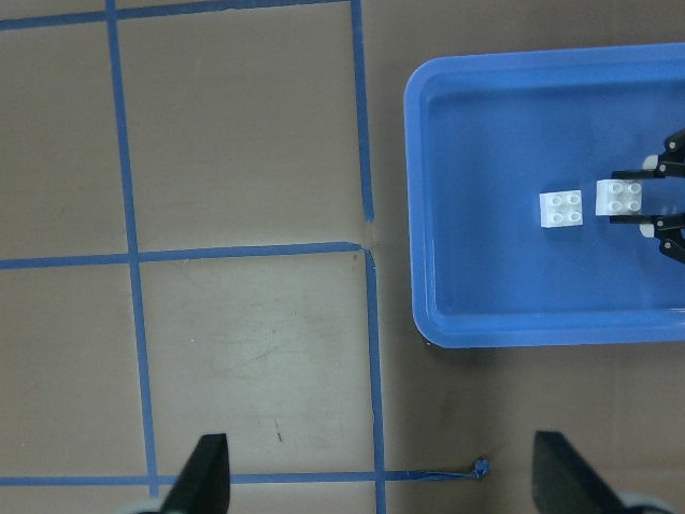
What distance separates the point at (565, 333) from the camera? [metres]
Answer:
0.466 meters
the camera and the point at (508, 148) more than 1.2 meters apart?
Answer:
no
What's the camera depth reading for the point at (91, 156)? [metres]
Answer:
0.507 meters
